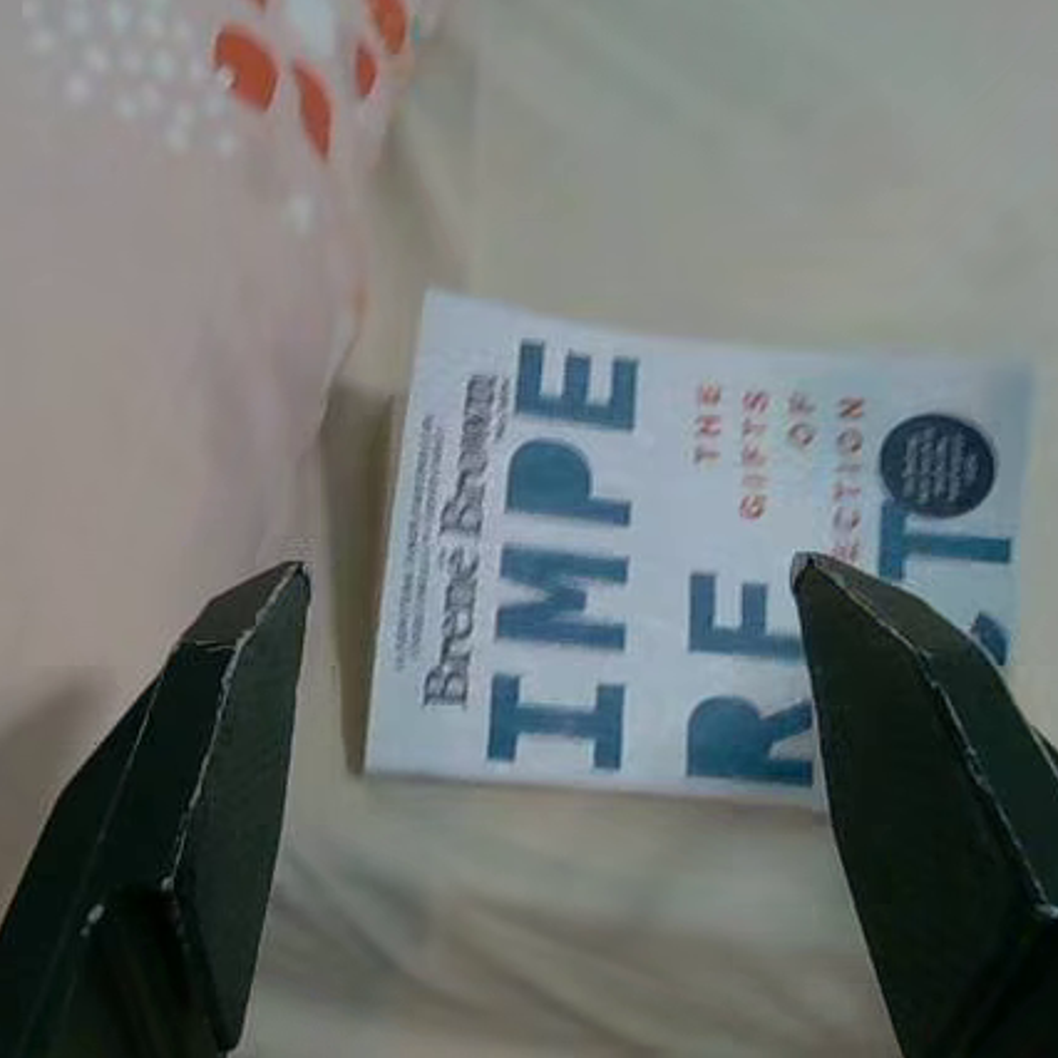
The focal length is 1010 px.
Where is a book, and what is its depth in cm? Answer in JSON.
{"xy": [609, 492], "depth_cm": 30.3}
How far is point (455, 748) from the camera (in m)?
0.279
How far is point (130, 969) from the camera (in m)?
0.068
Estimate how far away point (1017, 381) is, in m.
0.306
